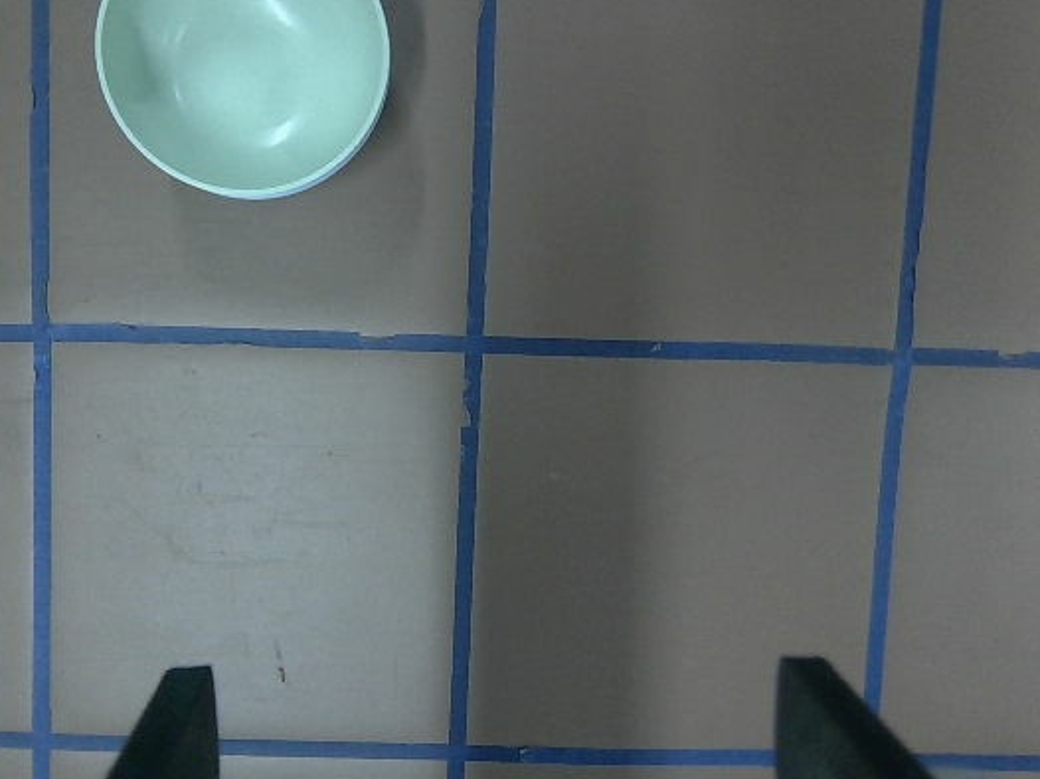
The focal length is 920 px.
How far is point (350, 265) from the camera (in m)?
0.510
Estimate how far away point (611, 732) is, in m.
0.534
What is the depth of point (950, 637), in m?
0.531
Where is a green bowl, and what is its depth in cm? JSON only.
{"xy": [244, 48], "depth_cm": 48.9}
